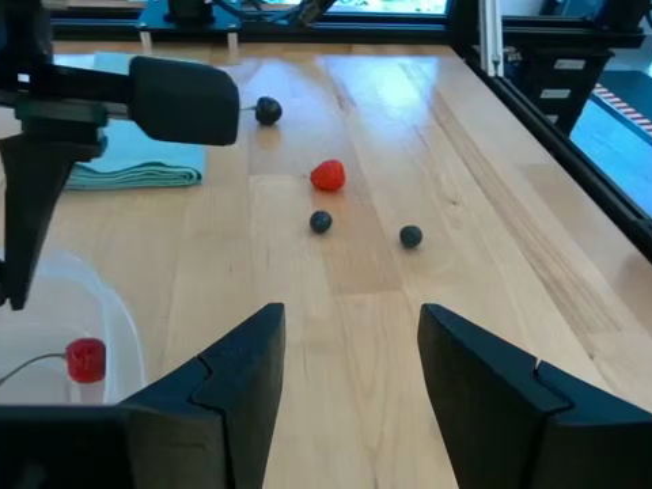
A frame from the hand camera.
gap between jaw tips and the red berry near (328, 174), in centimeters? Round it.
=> 24
